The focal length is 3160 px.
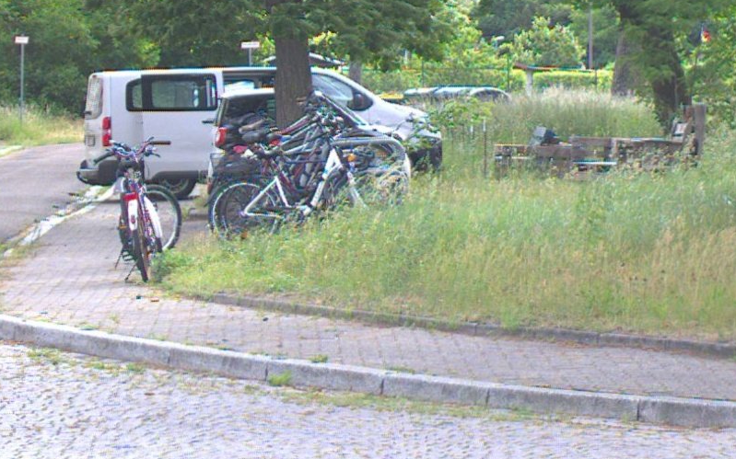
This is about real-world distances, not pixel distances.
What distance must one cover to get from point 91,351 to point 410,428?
479 cm

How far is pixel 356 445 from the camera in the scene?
1348cm

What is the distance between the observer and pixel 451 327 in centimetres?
1879

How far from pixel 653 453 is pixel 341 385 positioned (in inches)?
144

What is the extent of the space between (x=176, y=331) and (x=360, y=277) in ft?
6.86

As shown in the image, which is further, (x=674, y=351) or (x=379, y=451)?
(x=674, y=351)

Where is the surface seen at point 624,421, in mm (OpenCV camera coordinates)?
(1236, 925, 15324)

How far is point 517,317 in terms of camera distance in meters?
18.6

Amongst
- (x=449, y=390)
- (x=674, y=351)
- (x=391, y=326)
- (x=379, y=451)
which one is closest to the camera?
(x=379, y=451)

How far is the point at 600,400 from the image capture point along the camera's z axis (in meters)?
15.5

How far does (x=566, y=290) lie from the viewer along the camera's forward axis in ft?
63.1

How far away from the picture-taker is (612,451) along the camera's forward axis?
13537 mm

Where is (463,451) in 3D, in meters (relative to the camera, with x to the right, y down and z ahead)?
(0.40, 0.93, 13.40)

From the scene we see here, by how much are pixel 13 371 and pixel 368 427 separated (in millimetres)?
3462

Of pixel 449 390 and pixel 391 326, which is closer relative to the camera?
pixel 449 390

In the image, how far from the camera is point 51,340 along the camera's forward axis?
64.5 feet

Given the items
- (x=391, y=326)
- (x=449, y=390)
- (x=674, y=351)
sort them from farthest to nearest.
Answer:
1. (x=391, y=326)
2. (x=674, y=351)
3. (x=449, y=390)

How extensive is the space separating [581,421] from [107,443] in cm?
260

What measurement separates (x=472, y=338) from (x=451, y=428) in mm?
3878

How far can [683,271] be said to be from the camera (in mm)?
20842

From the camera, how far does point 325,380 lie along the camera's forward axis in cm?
1688

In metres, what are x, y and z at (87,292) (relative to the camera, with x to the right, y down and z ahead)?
(-2.09, 0.47, 23.57)
